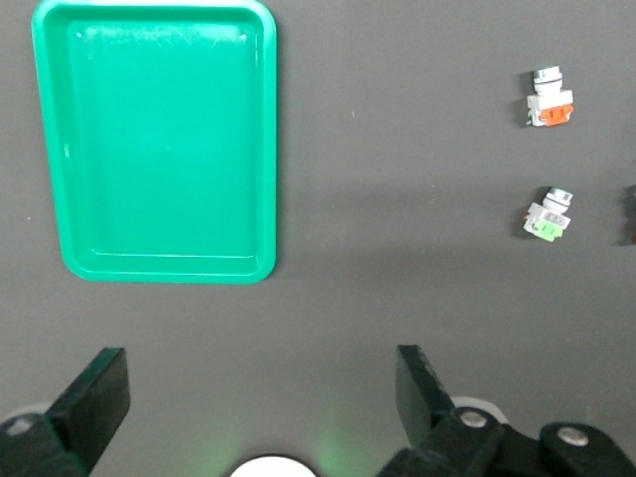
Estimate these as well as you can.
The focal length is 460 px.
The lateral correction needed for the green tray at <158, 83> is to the left.
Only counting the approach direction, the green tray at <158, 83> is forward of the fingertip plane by 382 mm.
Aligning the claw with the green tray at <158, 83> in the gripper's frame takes 145 mm left and 166 mm up.
